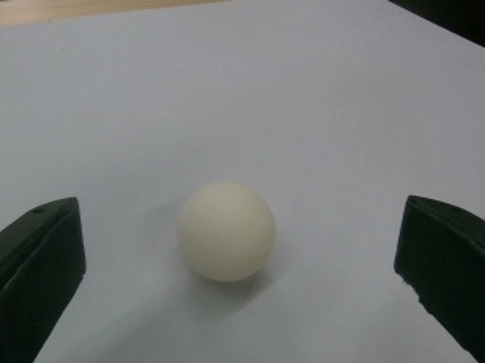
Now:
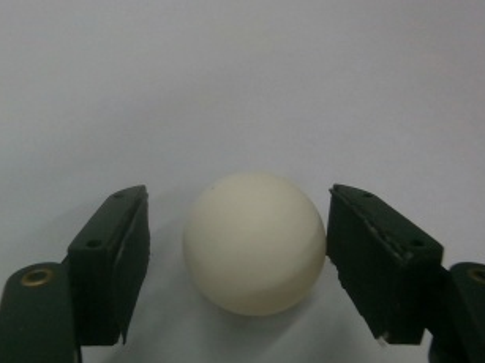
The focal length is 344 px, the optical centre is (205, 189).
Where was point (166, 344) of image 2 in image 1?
[162, 307]
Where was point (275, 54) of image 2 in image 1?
[252, 109]
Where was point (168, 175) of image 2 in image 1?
[167, 193]
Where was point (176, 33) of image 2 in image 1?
[176, 92]
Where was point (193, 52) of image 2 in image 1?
[189, 106]
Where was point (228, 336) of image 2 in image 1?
[208, 304]
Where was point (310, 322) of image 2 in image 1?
[269, 298]
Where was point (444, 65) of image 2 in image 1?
[385, 121]
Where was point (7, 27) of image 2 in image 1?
[48, 84]
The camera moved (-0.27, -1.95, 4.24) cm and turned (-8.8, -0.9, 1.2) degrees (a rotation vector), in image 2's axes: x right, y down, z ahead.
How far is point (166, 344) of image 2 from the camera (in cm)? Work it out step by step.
Same point in image 1: (162, 307)
Lens distortion: small
With the camera's turn undone = (162, 307) rotated by (8.8, 0.9, -1.2) degrees = (171, 251)
Shift in y = 251 - 344 = -93 px
Pixels from centre = 251 - 189 = 62 px
Depth = (focal length * move down - pixels from centre * move ahead) / shift = (344 * (-1.95) - 62 * 4.24) / (-93) = (-670.8 - 262.88) / (-93) = -933.68 / (-93) = 10.0 cm
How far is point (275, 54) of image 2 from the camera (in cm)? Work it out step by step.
Same point in image 1: (252, 109)
Lens distortion: small
With the camera's turn undone = (252, 109) rotated by (8.8, 0.9, -1.2) degrees = (258, 49)
Shift in x = 258 - 275 = -17 px
Pixels from centre = 258 - 205 = 53 px
Depth = (focal length * move right - pixels from centre * move ahead) / shift = (344 * (-0.27) - 53 * 4.24) / (-17) = (-92.88 - 224.72) / (-17) = -317.6 / (-17) = 18.7 cm
